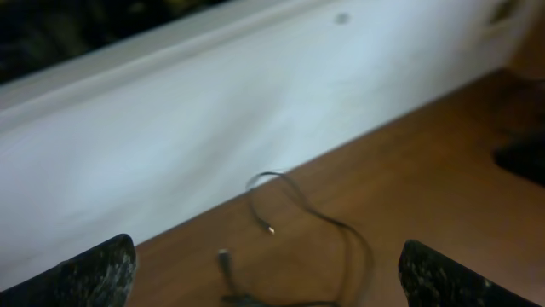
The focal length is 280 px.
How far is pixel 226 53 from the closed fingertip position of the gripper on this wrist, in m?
0.342

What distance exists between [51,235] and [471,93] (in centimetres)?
100.8

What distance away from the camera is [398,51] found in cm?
54.2

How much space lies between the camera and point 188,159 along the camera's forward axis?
494mm

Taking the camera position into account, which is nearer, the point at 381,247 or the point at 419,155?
the point at 381,247

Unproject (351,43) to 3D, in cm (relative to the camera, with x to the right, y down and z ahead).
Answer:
(13.4, -19.0, 47.2)

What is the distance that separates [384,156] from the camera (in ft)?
2.165

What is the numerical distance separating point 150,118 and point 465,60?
730mm

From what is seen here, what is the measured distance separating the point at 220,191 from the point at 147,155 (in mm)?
197

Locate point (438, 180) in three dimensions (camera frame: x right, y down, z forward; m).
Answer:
(0.363, 0.058, 0.604)

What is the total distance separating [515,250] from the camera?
0.500 meters

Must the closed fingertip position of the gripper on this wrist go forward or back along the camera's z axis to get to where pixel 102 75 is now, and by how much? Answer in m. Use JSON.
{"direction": "forward", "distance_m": 0.245}

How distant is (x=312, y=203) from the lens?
0.612 meters

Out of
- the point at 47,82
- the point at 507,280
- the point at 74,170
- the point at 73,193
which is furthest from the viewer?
the point at 507,280

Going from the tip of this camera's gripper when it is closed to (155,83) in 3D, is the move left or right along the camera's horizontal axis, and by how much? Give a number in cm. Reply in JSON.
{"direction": "left", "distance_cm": 15.6}

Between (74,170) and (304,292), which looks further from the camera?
(304,292)

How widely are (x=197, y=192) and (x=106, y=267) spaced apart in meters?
0.506

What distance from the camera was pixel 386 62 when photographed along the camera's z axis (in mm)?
551

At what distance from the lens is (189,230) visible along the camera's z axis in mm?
612

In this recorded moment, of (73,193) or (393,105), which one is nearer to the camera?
(73,193)

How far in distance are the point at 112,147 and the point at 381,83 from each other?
0.522 metres

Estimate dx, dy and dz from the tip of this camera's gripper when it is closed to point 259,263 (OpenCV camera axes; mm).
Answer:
(-26, 184, 453)

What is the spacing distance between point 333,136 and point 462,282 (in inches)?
23.43

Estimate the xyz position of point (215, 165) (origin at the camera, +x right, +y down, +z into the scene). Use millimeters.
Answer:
(-112, 23, 537)

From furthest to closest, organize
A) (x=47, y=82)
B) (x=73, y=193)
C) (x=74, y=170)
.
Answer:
1. (x=73, y=193)
2. (x=74, y=170)
3. (x=47, y=82)

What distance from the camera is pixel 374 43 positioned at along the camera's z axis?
1.633 ft

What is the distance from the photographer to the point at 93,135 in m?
0.378
